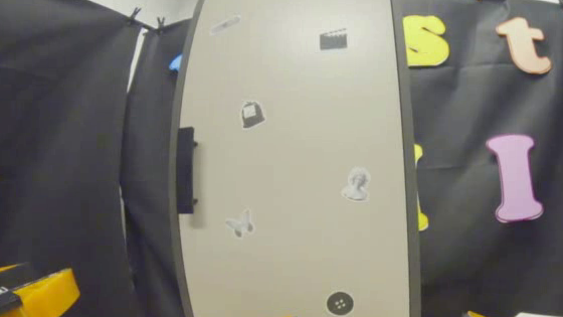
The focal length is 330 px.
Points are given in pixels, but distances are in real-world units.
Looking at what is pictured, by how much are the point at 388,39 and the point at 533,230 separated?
0.757 m

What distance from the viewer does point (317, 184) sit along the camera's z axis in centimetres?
45.4

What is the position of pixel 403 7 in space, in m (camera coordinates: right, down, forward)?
(0.380, -0.618, 0.967)

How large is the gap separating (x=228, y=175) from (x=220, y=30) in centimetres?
30.3

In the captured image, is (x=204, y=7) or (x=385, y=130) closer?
(x=385, y=130)

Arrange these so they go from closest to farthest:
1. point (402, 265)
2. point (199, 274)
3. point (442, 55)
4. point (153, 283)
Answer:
point (402, 265) < point (199, 274) < point (442, 55) < point (153, 283)

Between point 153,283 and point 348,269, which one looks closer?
point 348,269

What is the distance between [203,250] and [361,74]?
0.393m

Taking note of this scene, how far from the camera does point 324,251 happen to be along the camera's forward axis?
0.442 meters

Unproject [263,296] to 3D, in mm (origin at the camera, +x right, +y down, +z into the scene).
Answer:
(-38, 238, 462)

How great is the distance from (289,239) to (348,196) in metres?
0.113

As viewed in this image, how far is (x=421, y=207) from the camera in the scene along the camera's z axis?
857 mm

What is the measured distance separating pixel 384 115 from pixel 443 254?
2.044ft

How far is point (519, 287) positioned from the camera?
69.2 cm

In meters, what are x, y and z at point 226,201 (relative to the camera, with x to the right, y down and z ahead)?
(-0.087, 0.073, 0.496)

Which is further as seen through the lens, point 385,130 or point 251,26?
point 251,26

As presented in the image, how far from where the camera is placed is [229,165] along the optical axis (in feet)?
1.646

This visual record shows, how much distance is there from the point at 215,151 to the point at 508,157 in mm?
786

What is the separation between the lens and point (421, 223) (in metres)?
0.849

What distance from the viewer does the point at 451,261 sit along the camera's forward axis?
2.600ft

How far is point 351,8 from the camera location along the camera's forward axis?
1.594ft

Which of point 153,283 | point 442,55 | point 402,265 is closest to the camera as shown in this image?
point 402,265

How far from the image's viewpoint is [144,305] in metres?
1.086
